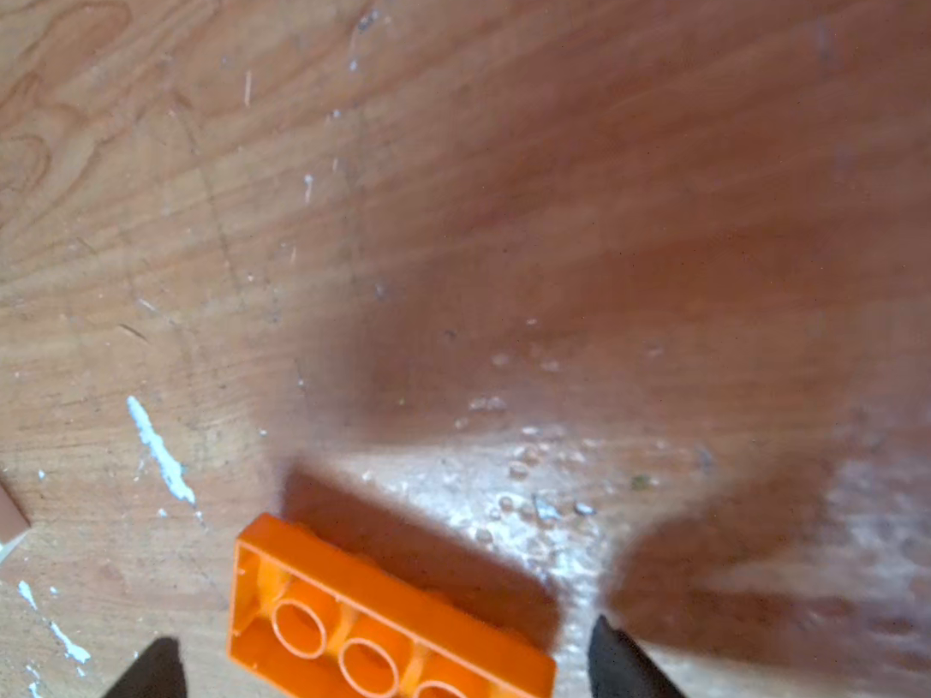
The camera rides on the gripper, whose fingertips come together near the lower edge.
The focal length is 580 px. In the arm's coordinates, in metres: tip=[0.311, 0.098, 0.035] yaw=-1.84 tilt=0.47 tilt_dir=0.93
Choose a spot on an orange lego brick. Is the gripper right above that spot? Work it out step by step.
Orange lego brick: at (390, 664)
Spot straight below the gripper: (421, 613)
Gap right in the image ≈ -0.005 m
Gap up in the image ≈ -0.012 m
Image right, in the arm's axes = (cos(yaw), sin(yaw)) = (cos(-1.84), sin(-1.84)) = (-0.266, -0.964)
Image up, in the arm's axes = (-sin(yaw), cos(yaw)) = (0.964, -0.266)
Move = gap right × image right + gap up × image up = -0.005 × (-0.266, -0.964) + (-0.012) × (0.964, -0.266) = (-0.010, 0.008) m
Goal = tip + move = (0.311, 0.098) + (-0.010, 0.008) = (0.301, 0.106) m
Distance to move = √((-0.010)² + 0.008²) = 0.013 m
Lined up (within 0.02 m)? 0.013 < 0.02, so yes
